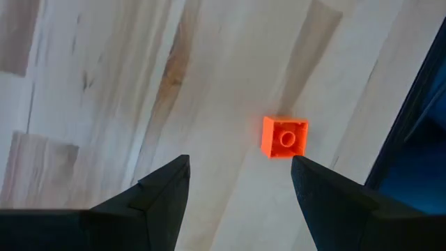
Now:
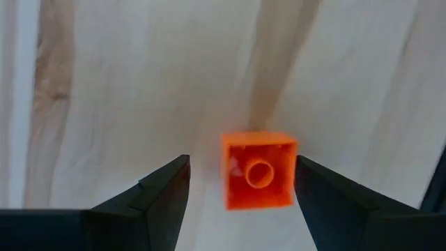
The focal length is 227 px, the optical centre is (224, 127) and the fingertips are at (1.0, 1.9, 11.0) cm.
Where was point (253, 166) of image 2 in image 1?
[284, 134]
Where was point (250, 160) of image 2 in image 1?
[282, 131]
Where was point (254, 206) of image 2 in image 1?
[284, 156]
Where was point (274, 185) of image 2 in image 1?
[294, 146]
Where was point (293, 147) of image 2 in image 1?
[306, 125]
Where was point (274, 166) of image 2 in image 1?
[295, 134]
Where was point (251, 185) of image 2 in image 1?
[283, 144]
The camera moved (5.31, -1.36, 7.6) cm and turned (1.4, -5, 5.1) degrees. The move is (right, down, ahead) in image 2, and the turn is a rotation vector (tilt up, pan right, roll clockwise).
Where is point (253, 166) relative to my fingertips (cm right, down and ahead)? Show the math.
In image 1: (284, 134)
Lens distortion: small
With the camera's turn undone = (284, 134) rotated by (-1.4, 5, -5.1) degrees = (306, 133)
Parallax in x = 306 - 253 = 53 px
Pixels from centre = 306 - 224 = 82 px
Depth = (focal length * move right - pixels from centre * move ahead) / parallax = (227 * 5.31 - 82 * 7.6) / 53 = (1205.37 - 623.2) / 53 = 582.17 / 53 = 11.0 cm
Right of the camera = (x - centre x) * depth / focal length = (253 - 224) * 11.0 / 227 = 1.4 cm
Down from the camera = (y - centre y) * depth / focal length = (166 - 127) * 11.0 / 227 = 1.9 cm
From the fingertips = (right, down, depth) - fingertips = (1.4, 1.9, 11.0) - (1.0, 1.9, 11.0) = (0.4, 0.0, 0.0) cm
If I closed now, would that point be between the fingertips? yes
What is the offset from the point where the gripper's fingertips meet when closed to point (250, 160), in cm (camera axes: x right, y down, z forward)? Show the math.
In image 1: (282, 131)
Lens distortion: small
With the camera's turn undone = (282, 131) rotated by (-1.4, 5, -5.1) degrees = (304, 131)
Parallax in x = 304 - 250 = 54 px
Pixels from centre = 304 - 224 = 80 px
Depth = (focal length * move right - pixels from centre * move ahead) / parallax = (227 * 5.31 - 80 * 7.6) / 54 = (1205.37 - 608) / 54 = 597.37 / 54 = 11.1 cm
Right of the camera = (x - centre x) * depth / focal length = (250 - 224) * 11.1 / 227 = 1.3 cm
Down from the camera = (y - centre y) * depth / focal length = (160 - 127) * 11.1 / 227 = 1.6 cm
From the fingertips = (right, down, depth) - fingertips = (1.3, 1.6, 11.1) - (1.0, 1.9, 11.0) = (0.3, -0.3, 0.1) cm
If I closed now, would that point be between the fingertips? yes
